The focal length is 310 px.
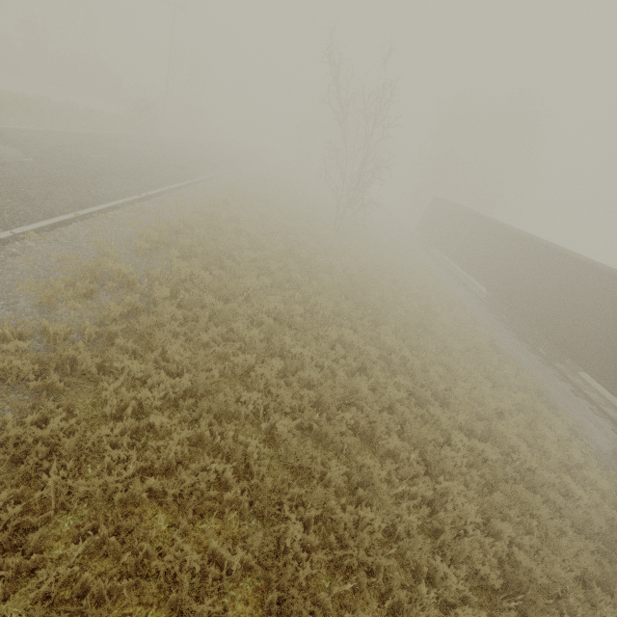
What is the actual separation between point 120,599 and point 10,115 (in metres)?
23.7

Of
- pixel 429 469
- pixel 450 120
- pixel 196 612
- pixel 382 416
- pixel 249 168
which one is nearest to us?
pixel 196 612

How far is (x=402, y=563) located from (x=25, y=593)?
514 cm

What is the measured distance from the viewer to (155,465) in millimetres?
4645

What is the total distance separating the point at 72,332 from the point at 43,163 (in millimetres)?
10299

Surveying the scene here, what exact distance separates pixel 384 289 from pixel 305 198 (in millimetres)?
18219

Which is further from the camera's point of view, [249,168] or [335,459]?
[249,168]

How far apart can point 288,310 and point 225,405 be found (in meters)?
5.09

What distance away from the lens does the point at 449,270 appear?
25750 mm

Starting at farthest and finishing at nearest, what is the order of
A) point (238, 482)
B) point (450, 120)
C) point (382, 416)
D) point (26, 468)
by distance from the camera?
1. point (450, 120)
2. point (382, 416)
3. point (238, 482)
4. point (26, 468)

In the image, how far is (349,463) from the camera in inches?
255

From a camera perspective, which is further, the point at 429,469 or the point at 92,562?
the point at 429,469

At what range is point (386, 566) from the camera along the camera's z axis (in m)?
5.04

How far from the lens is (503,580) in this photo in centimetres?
527

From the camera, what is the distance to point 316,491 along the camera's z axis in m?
5.15

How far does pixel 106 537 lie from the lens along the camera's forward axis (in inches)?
150

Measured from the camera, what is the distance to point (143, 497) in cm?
432

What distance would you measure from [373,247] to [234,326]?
58.1 feet

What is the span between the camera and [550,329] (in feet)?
47.8

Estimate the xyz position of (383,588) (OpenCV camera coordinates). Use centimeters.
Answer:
(111, 418, 460)

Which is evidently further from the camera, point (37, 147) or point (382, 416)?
point (37, 147)
